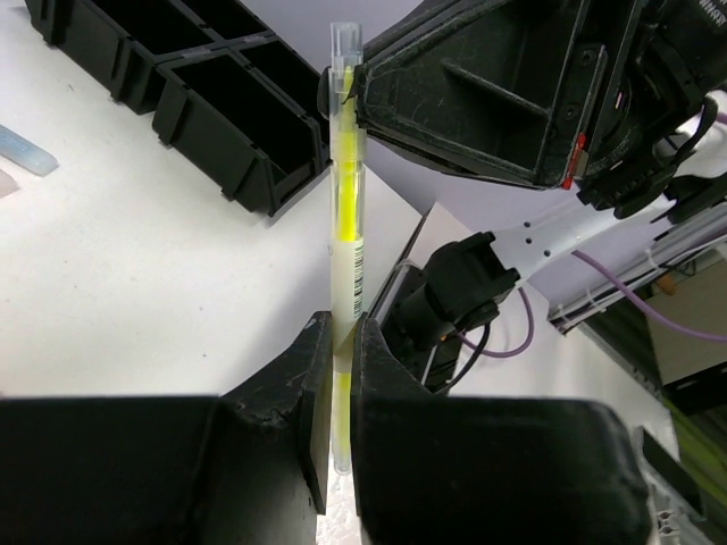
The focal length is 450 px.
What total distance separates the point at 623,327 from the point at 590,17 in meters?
3.311

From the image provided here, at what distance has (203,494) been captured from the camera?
36 millimetres

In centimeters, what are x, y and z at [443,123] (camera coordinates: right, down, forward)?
(2.4, -4.6, 13.4)

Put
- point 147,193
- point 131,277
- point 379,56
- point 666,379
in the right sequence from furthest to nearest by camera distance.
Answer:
point 666,379, point 147,193, point 131,277, point 379,56

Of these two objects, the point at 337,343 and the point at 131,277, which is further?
the point at 131,277

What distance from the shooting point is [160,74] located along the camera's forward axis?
46.0 centimetres

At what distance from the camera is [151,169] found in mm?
463

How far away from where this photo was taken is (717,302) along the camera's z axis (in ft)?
8.916

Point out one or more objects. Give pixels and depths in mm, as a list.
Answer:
- black organiser tray [217,114]: 446 mm
- yellow pen [343,204]: 122 mm

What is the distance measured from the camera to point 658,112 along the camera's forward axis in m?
0.232

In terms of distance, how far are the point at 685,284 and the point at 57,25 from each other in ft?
11.759

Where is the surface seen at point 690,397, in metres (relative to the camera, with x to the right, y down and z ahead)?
(2.050, 0.763, 2.770)

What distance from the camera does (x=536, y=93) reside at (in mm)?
153

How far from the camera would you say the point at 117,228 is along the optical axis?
40.3 cm

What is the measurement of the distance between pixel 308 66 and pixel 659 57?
0.510 m

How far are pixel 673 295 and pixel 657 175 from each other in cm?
338.1

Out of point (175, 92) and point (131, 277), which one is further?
point (175, 92)

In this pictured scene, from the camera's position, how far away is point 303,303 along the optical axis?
48.0cm
